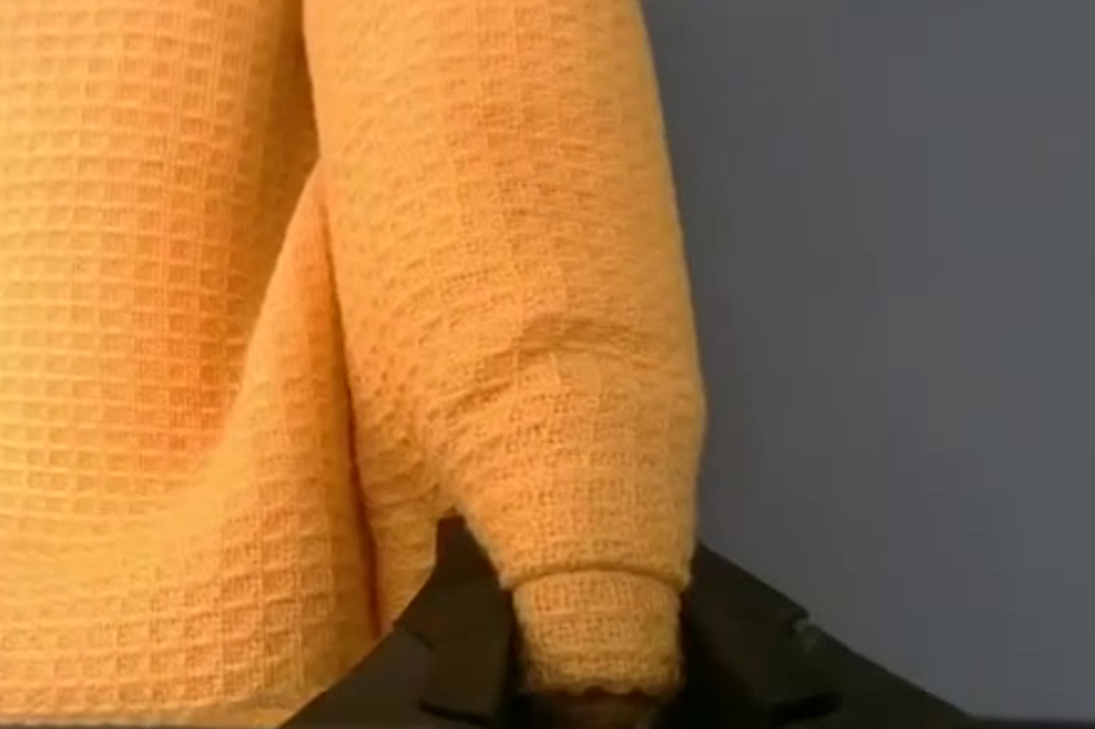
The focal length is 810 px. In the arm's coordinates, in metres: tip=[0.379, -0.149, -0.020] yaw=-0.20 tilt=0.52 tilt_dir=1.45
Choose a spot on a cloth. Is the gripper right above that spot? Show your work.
Cloth: at (192, 284)
Where the gripper would land: (569, 574)
Error right in the picture: about -0.051 m
Error up in the picture: about 0.040 m
Picture right, in the arm's axes = (cos(yaw), sin(yaw)) = (cos(-0.20), sin(-0.20)) = (0.980, -0.199)
Picture up, in the arm's axes = (-sin(yaw), cos(yaw)) = (0.199, 0.980)
Move = error right * picture right + error up * picture up = -0.051 * (0.980, -0.199) + 0.040 * (0.199, 0.980) = (-0.042, 0.049) m
Goal = tip + move = (0.379, -0.149) + (-0.042, 0.049) = (0.337, -0.100) m
Length of the move = sqrt((-0.042)^2 + 0.049^2) = 0.065 m
Lined up (within 0.02 m)? 0.065 >= 0.02, so no
